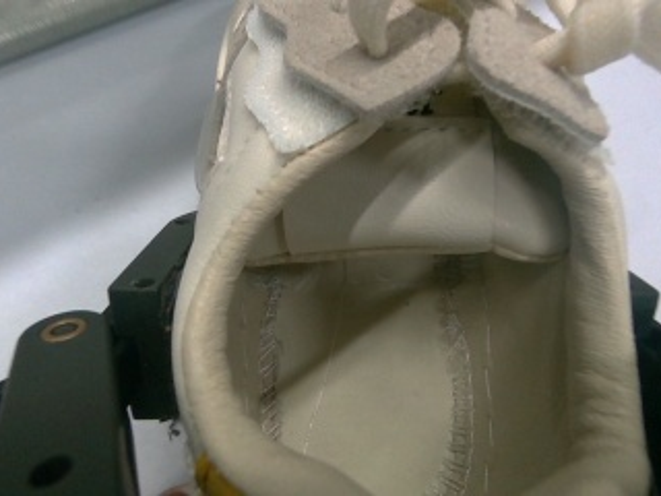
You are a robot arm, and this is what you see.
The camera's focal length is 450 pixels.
(1) Compute the depth of the spot at pixel (242, 75) in camera coordinates.
Solution: 0.077 metres
(2) Measure the spot at pixel (554, 313) to the spot at pixel (345, 234), straight line.
Solution: 0.040 metres
(3) The spot at pixel (46, 27) is how far from the spot at pixel (242, 75)?
Solution: 0.108 metres
(4) How far from the camera would you say the spot at pixel (46, 27) is?
Solution: 0.142 metres
(5) Quick one: depth of the spot at pixel (606, 23)?
Solution: 0.060 metres
